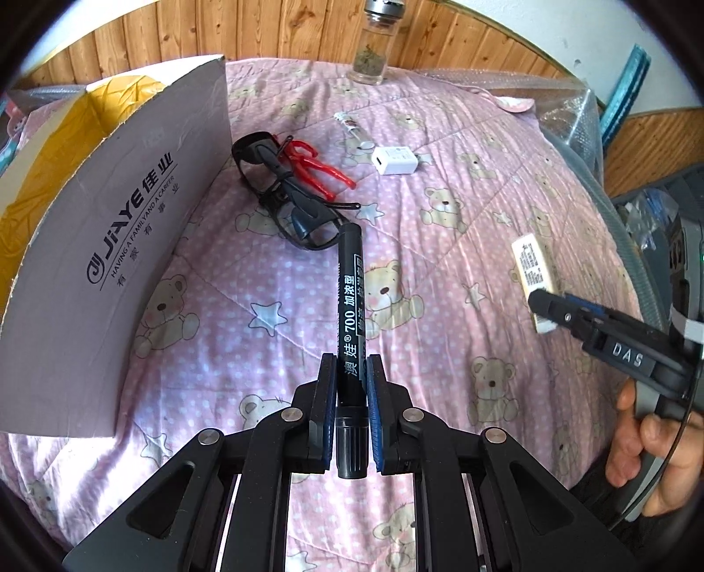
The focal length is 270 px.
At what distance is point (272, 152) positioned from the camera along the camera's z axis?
0.720ft

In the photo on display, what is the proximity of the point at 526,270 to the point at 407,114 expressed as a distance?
1.078 ft

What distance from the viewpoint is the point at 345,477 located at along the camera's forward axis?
0.10m

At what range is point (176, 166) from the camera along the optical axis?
161 mm

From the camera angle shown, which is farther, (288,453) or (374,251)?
(374,251)

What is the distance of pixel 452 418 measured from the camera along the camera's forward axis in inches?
7.06

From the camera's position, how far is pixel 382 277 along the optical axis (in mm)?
221

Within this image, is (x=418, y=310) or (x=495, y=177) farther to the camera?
(x=495, y=177)

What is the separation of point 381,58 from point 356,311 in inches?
19.37

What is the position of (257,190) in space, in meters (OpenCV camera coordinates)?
(-0.085, -0.095, 0.231)

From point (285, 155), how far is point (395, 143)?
0.15 meters

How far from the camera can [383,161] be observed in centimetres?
26.7

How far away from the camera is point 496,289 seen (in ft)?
0.78

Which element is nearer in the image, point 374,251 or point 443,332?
point 443,332

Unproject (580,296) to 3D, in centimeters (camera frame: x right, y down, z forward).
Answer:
(30.9, 0.6, 26.4)

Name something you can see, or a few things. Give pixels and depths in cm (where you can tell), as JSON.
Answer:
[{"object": "pink quilt", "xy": [440, 211], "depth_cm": 26.5}, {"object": "red clip", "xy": [317, 165], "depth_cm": 25.0}, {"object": "grey cardboard box", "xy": [115, 247]}, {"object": "black marker", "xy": [350, 308], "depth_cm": 13.1}, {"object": "white charger", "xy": [395, 161], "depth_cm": 26.6}, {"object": "small tube", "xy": [352, 128], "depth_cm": 29.8}]

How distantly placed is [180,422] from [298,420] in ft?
0.43

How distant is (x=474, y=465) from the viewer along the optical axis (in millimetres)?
63
